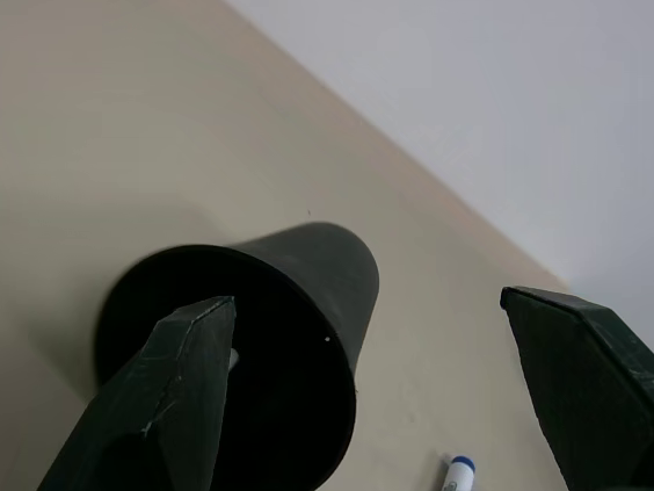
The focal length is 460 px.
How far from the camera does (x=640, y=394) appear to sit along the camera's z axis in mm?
61

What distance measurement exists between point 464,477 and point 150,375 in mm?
218

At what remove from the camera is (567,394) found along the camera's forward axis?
76mm

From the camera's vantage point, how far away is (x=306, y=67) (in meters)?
0.65

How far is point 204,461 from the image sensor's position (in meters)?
0.07

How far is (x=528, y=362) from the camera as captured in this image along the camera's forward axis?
0.09 metres

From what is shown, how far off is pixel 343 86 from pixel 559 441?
64.7cm

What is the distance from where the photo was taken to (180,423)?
0.209ft

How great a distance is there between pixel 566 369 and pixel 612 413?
1.2cm

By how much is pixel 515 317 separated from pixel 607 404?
3.4 centimetres

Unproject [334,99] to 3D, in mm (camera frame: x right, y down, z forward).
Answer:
(11, -213, 671)

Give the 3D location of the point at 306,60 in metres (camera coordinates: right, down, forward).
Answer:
(-0.028, -0.256, 0.640)

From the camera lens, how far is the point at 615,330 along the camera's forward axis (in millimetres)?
73

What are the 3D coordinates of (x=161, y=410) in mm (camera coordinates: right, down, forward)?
(-22, 22, 59)

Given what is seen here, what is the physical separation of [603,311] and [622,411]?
20 millimetres

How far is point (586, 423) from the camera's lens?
70 mm

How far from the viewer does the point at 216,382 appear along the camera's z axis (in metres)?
0.08
